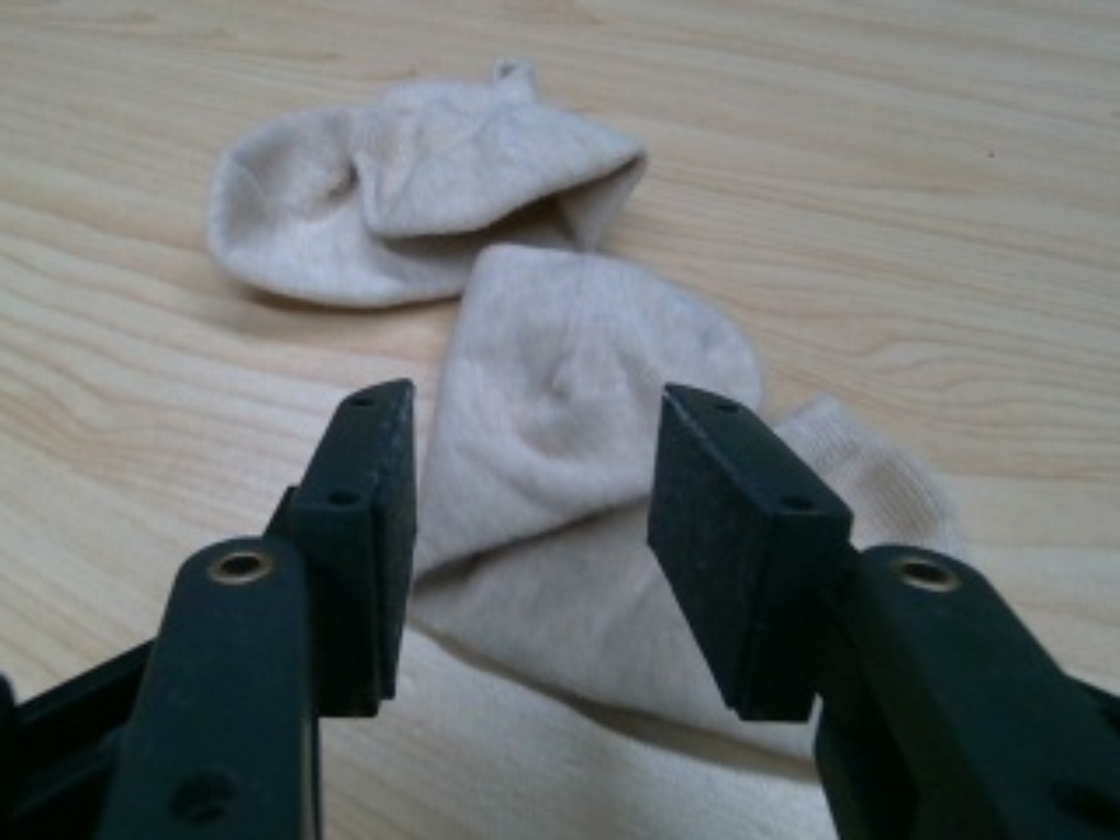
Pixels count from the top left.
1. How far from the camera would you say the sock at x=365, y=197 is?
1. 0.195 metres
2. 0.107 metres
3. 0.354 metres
1.
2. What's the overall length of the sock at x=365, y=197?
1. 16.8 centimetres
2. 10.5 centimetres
2.
